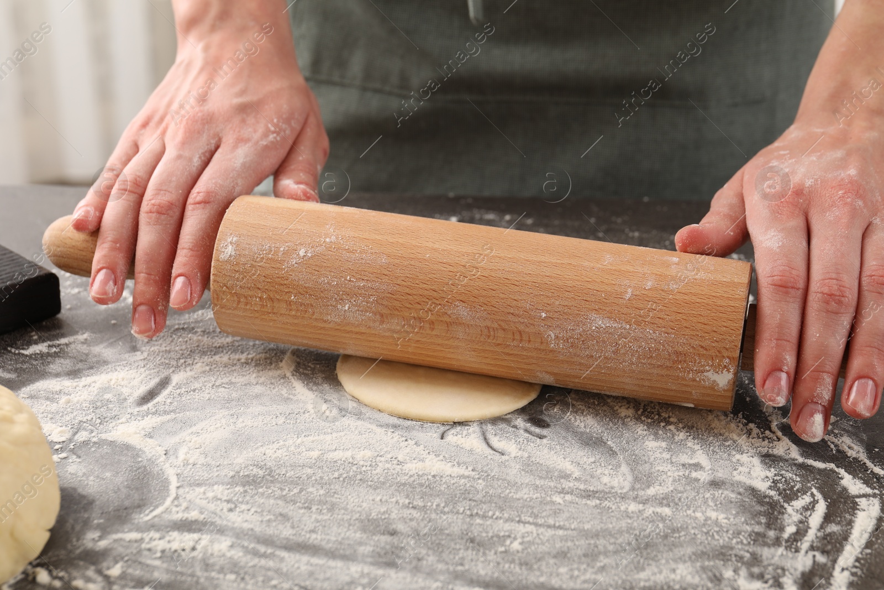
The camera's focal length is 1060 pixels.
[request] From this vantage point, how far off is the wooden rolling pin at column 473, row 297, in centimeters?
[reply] 45.4 centimeters.
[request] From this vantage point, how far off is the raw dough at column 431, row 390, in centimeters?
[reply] 47.5 centimeters.
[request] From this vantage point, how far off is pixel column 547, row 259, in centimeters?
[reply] 45.6 centimeters.
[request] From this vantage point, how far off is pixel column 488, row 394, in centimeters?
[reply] 47.4 centimeters.
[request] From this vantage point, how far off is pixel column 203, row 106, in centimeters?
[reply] 54.3 centimeters.
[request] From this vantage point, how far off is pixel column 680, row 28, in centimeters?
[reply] 65.5 centimeters.
